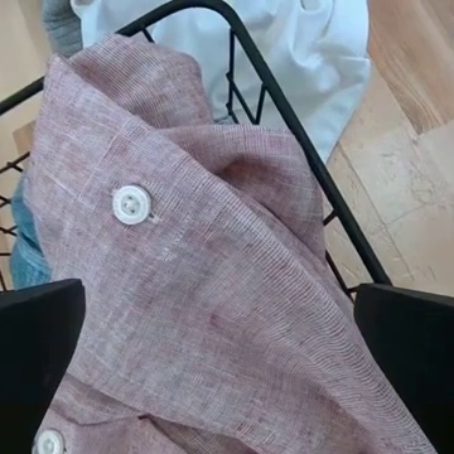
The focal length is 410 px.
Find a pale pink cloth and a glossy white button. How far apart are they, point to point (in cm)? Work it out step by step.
Pale pink cloth: pixel (223, 366), depth ~ 14.8 cm
Glossy white button: pixel (130, 197), depth ~ 13.6 cm
Difference across the image ~ 6.8 cm
Depth difference = 14.8 - 13.6 = 1.2 cm
Distance = sqrt(difference across the image**2 + depth difference**2) = sqrt(6.8**2 + 1.2**2) = 6.9 cm
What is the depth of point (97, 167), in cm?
14.2
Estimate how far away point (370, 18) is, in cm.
28.1
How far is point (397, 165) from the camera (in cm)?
26.4
